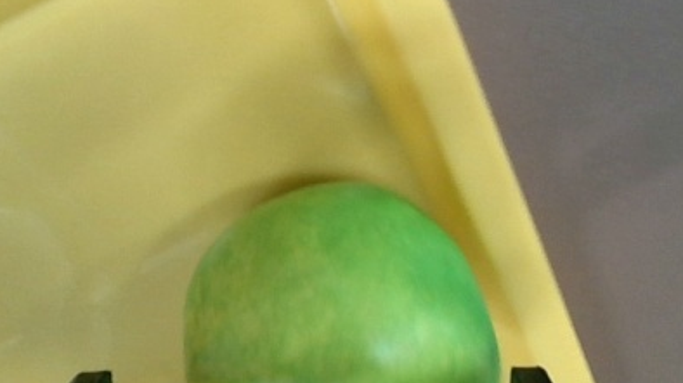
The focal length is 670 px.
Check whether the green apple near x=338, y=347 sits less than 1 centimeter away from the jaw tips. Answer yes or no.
No

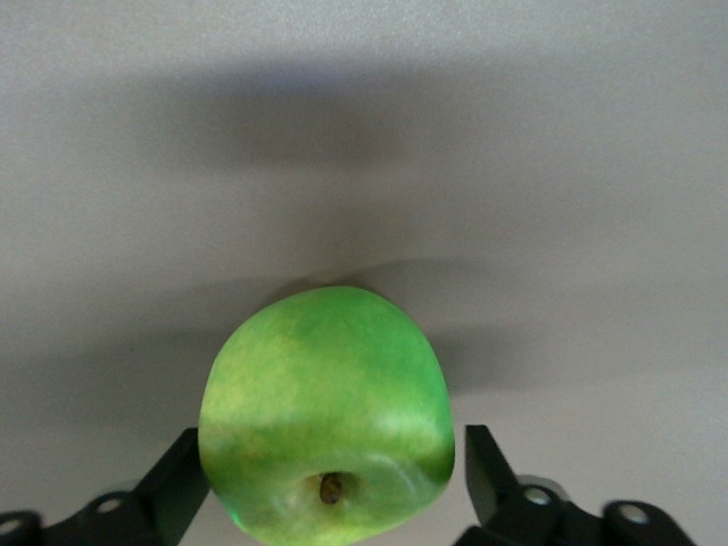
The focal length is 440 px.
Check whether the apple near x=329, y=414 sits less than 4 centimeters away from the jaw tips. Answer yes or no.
No

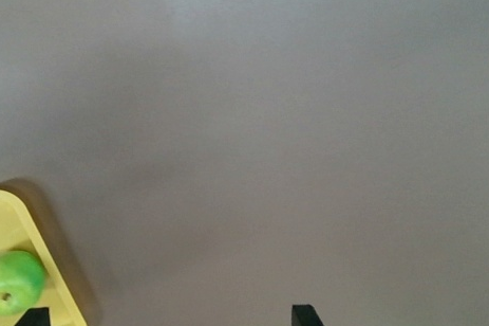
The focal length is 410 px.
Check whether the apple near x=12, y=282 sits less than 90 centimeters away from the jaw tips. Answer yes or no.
Yes

